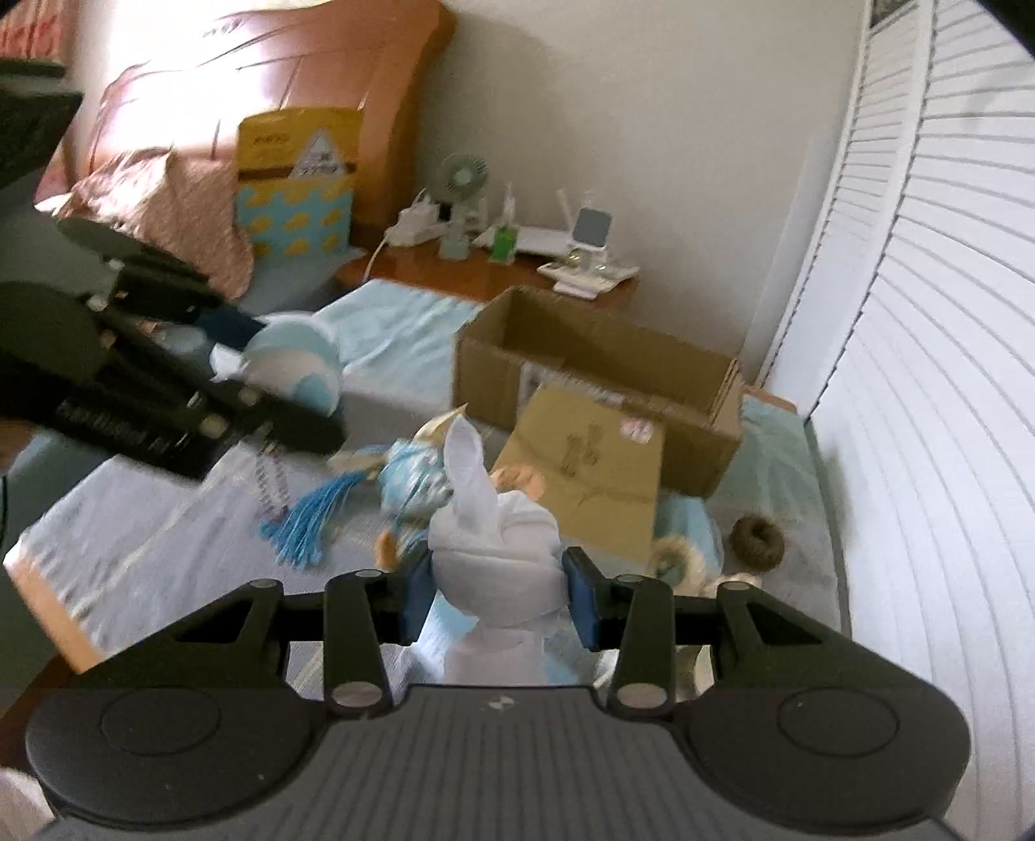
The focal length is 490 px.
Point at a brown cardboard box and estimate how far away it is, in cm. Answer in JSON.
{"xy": [594, 457], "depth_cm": 28.3}
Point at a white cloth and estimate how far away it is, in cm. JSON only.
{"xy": [493, 544], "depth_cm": 12.9}
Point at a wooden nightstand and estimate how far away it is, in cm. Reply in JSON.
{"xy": [476, 279], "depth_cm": 80.5}
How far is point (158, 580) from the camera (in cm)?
23.4
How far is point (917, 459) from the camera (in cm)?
26.1
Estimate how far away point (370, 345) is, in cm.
47.4
